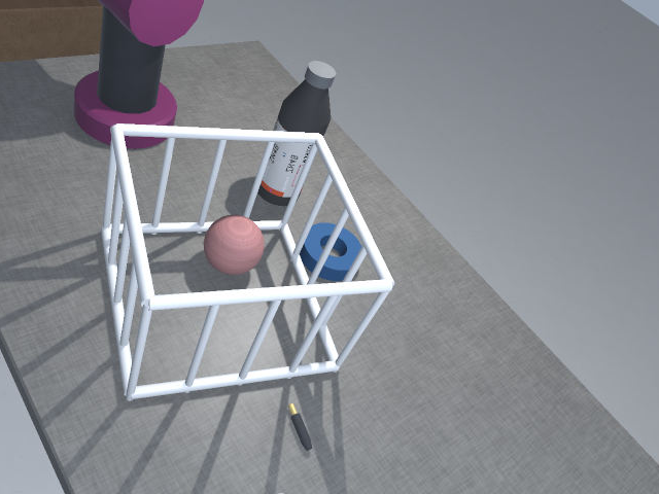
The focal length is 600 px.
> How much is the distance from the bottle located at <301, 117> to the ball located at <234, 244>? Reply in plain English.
I get 156 mm.
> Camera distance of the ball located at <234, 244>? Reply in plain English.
Approximately 578 mm.
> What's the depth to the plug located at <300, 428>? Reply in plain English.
Looks like 522 mm.
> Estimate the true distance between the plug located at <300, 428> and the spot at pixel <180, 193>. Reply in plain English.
Just about 302 mm.
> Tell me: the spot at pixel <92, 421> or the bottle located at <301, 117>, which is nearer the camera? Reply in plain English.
The spot at pixel <92, 421>, by the look of it.
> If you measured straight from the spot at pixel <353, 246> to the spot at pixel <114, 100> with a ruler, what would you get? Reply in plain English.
~316 mm
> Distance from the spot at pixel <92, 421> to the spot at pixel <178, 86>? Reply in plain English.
About 488 mm.
